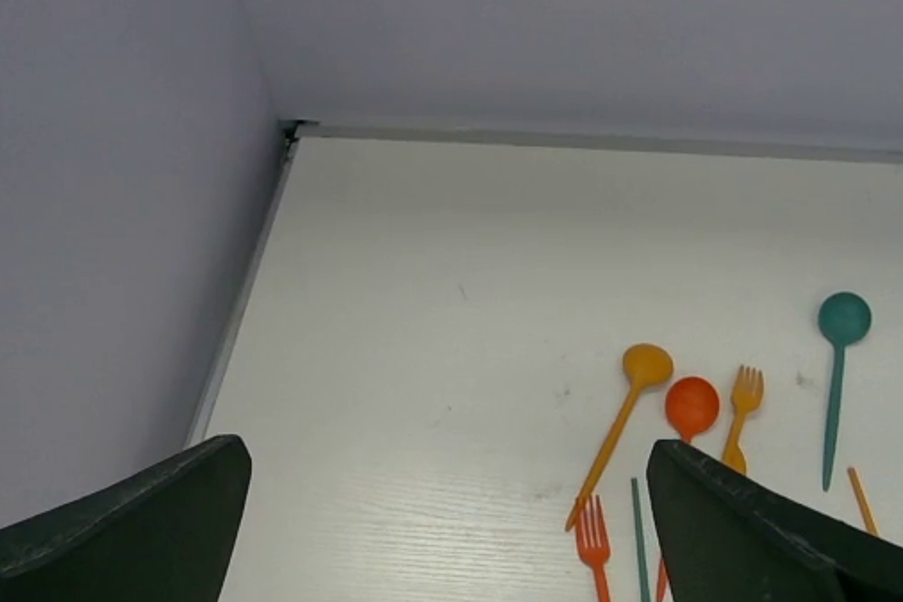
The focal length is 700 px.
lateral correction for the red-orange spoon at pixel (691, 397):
Right
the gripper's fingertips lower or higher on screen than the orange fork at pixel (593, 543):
Higher
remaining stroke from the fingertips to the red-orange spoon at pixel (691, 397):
24.4 cm
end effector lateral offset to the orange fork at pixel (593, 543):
Right by 9.1 cm
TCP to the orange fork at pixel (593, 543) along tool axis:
13.9 cm
